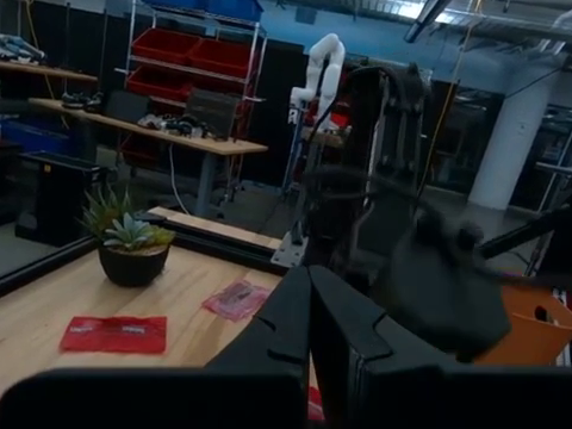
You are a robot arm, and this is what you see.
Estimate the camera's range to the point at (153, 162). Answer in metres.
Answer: 3.33 m
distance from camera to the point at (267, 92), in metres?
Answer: 3.54 m
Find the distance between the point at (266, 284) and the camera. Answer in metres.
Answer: 0.65 m
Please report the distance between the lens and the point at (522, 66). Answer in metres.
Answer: 4.27 m
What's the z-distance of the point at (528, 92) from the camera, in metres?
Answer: 4.23 m
